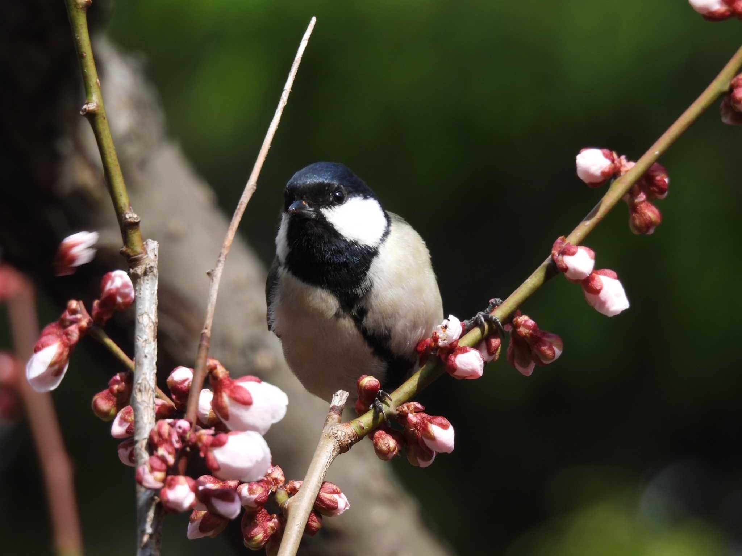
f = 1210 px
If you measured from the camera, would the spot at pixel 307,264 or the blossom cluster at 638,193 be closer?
The blossom cluster at 638,193
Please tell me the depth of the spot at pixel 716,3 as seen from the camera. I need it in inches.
11.9in
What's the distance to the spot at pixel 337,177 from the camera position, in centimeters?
45.2cm
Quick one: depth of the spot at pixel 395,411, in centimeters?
30.6cm
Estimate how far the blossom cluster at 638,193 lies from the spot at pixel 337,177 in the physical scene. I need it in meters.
0.160m
